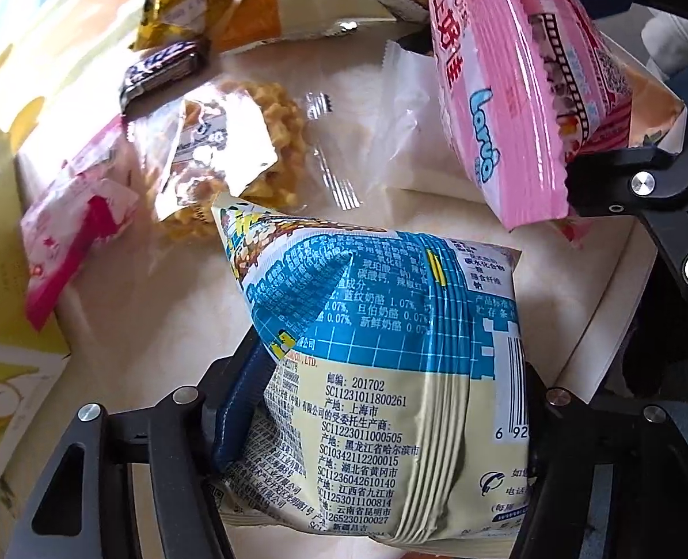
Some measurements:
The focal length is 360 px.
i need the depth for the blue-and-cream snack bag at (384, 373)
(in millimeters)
Estimated at 71 millimeters.
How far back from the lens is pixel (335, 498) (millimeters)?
Depth: 67 millimeters.
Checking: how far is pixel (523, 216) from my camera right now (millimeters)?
65 millimeters.
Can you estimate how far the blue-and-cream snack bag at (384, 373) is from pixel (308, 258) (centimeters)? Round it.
~3 centimeters
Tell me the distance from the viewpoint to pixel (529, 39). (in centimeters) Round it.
Approximately 5 centimeters.
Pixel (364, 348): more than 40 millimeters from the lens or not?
yes
